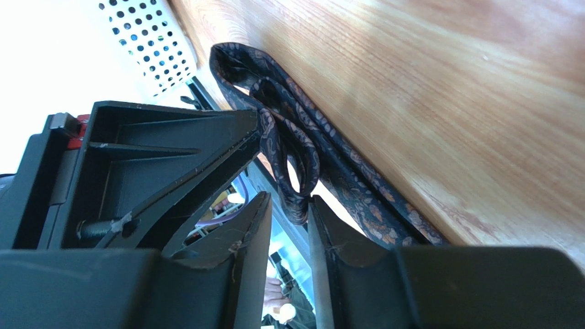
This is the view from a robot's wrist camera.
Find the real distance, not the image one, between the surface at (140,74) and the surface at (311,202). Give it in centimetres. About 28.9 centimetres
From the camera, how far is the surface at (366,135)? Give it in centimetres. About 12.2 centimetres
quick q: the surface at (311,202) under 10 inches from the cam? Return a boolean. True
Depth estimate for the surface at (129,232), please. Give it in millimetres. About 125 millimetres
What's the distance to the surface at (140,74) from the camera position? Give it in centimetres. About 32.5 centimetres
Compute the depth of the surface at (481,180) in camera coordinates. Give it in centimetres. About 8.2 centimetres
